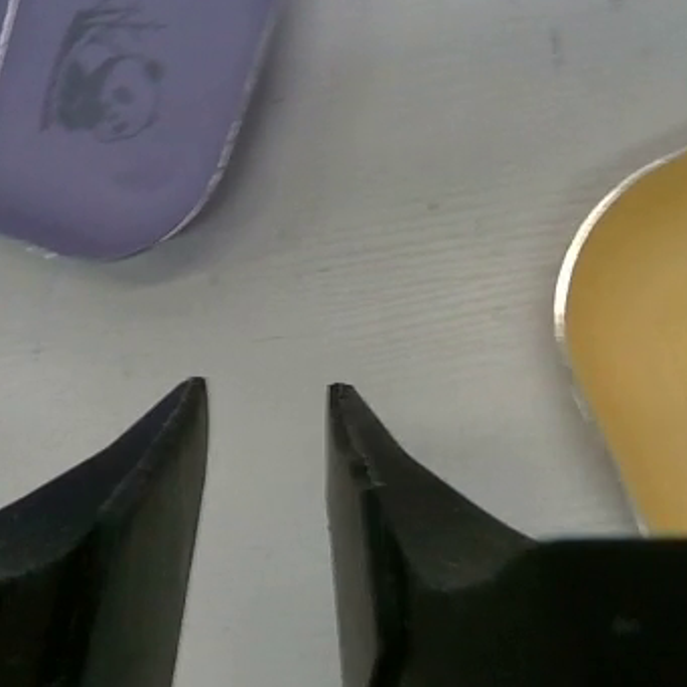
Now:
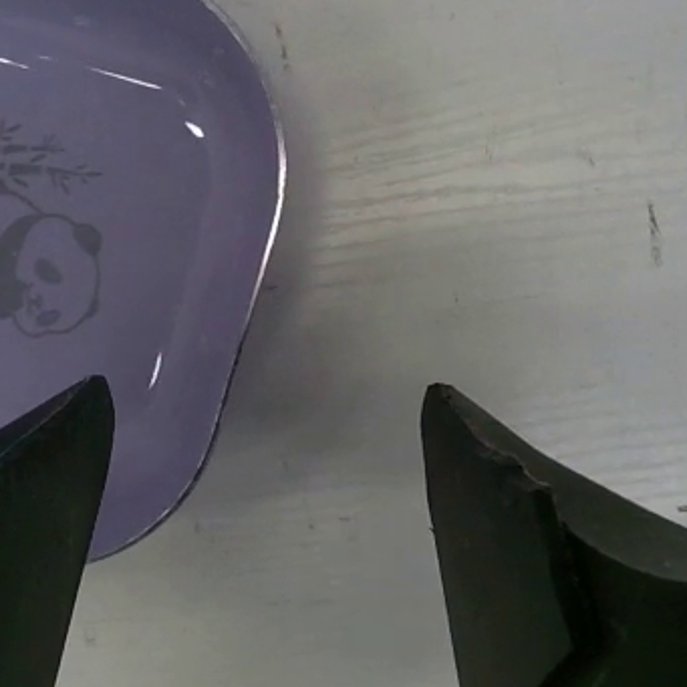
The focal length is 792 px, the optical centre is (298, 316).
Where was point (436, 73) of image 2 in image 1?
out of view
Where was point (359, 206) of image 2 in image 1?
[344, 41]
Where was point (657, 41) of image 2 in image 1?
out of view
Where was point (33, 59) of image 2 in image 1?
out of view
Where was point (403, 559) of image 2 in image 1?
[364, 301]
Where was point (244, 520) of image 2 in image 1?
[248, 274]
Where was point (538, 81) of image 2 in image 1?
out of view
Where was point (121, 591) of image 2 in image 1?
[153, 332]
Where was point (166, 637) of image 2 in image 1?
[183, 368]
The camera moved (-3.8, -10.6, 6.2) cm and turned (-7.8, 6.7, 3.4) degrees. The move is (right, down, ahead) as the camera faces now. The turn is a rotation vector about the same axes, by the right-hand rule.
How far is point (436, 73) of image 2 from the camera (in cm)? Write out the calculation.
Match in image 1: out of view, so can't triangulate
Depth ≈ 19.7 cm
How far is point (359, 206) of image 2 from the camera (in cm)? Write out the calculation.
Match in image 1: (344, 41)
Lens distortion: small
Corrected for the turn = (344, 41) rotated by (7.8, -6.7, -3.4) degrees = (230, -87)
Shift in y = -87 − 206 = -293 px
Pixels from centre = -87 − 316 = -403 px
Depth = (focal length × move down − pixels from centre × move ahead) / shift = (792 × (-10.6) − (-403) × 6.2) / (-293) = (-8395.2 − (-2498.6)) / (-293) = -5896.6 / (-293) = 20.1 cm
